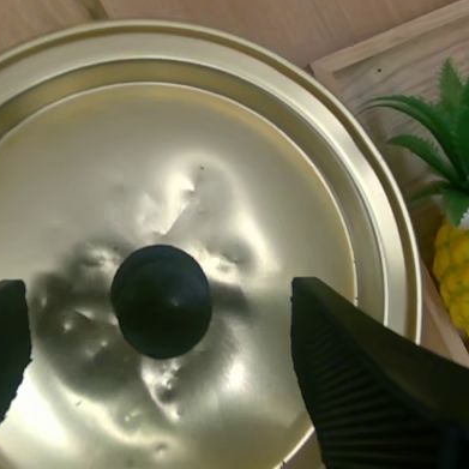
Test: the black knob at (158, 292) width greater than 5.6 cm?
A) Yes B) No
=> B
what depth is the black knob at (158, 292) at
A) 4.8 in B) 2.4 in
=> A
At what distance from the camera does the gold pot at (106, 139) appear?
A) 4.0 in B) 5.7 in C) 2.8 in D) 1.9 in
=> B
